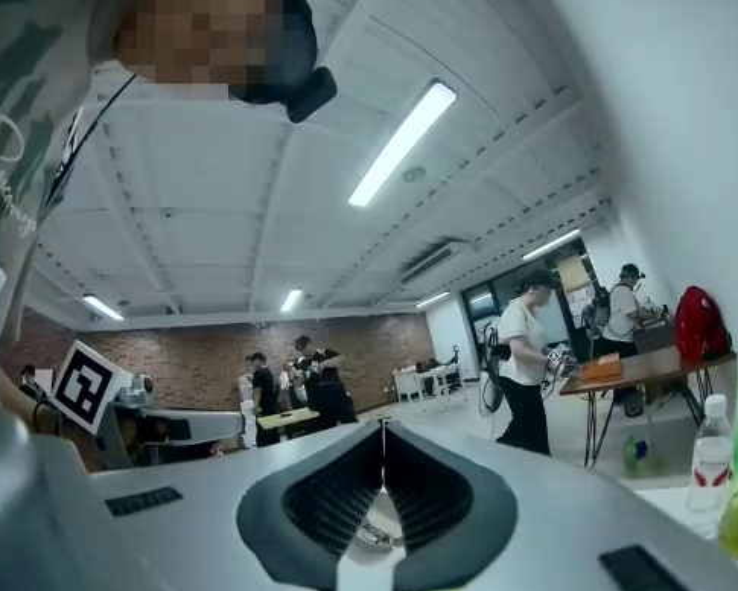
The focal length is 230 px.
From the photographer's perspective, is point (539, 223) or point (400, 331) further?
point (400, 331)

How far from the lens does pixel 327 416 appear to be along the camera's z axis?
8.352ft

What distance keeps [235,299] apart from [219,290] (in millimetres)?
433

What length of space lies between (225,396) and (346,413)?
2.875 metres

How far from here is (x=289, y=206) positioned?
2388 millimetres

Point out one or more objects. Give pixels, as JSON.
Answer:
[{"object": "glasses", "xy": [373, 532]}]

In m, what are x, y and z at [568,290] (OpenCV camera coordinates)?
(4.056, -0.163, 3.755)

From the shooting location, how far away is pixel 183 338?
3.868 metres

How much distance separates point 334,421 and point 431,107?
10.181 ft

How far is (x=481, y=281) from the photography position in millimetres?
4831

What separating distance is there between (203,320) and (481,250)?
564.9 cm

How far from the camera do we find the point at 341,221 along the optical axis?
2.857m

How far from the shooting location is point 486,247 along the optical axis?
12.684 ft

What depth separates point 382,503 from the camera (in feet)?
1.518

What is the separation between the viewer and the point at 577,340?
11.804 feet

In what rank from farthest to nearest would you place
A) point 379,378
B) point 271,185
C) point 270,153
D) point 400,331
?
point 400,331 → point 379,378 → point 271,185 → point 270,153

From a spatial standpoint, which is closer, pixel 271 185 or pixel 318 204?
pixel 271 185

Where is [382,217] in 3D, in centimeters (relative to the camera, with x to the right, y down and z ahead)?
(17.2, -102.2, 291.6)
